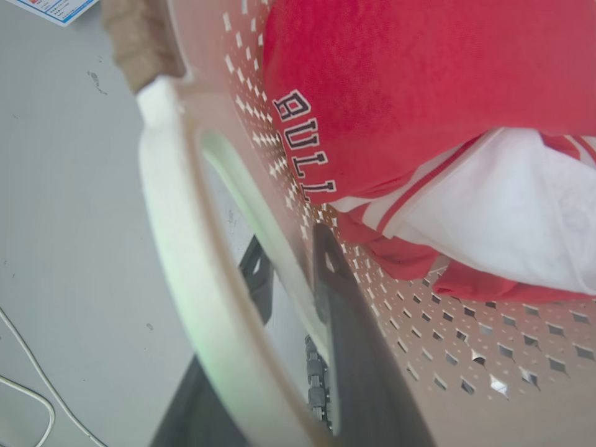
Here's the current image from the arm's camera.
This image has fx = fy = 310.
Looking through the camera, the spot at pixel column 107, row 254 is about 526 millimetres away.
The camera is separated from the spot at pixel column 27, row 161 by 490 millimetres.
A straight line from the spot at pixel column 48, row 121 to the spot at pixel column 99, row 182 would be 122 millimetres long.
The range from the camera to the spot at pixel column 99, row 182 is 498 millimetres.
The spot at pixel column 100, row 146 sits 483 millimetres from the camera.
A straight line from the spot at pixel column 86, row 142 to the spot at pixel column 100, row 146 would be 23 millimetres long.
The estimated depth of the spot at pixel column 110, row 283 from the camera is 532 millimetres.
